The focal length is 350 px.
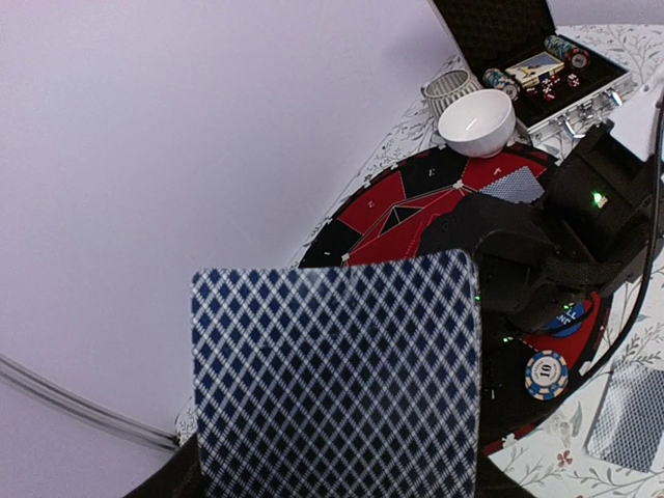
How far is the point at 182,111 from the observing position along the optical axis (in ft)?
1.586

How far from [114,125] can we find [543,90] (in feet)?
2.158

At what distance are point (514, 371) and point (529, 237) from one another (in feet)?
0.638

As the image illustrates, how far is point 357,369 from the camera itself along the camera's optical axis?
62 millimetres

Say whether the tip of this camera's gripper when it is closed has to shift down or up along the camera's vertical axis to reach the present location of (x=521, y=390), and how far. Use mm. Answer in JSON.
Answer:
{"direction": "down", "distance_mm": 86}

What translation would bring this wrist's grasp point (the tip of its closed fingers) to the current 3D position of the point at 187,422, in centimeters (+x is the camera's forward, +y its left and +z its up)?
(47.1, 26.3, -27.9)

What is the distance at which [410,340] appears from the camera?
0.062m

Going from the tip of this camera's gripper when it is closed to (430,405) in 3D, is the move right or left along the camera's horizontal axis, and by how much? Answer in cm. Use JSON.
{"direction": "right", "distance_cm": 1.9}

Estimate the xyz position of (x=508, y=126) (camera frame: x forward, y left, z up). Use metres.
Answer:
(0.417, -0.242, 0.159)

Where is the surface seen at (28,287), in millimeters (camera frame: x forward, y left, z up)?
(411, 468, -68)

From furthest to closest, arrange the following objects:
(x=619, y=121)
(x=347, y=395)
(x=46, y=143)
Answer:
(x=46, y=143)
(x=619, y=121)
(x=347, y=395)

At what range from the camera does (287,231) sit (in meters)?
0.634

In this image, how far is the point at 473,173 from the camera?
480mm

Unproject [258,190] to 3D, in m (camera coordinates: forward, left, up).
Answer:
(0.584, 0.118, 0.091)

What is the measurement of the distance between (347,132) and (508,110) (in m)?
0.316

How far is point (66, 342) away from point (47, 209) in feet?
0.728

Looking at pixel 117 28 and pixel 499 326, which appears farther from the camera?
pixel 117 28

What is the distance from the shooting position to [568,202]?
192 mm

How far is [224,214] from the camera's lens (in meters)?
0.563

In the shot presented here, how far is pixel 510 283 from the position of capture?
181 mm

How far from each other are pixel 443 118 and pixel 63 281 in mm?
638

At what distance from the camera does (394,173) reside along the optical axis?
0.601 meters

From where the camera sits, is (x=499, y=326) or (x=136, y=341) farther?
(x=136, y=341)

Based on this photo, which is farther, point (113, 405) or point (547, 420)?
point (113, 405)

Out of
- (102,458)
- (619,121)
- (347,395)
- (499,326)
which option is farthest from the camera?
(102,458)

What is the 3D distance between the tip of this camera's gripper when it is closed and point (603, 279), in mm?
180

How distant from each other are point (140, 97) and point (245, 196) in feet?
0.779
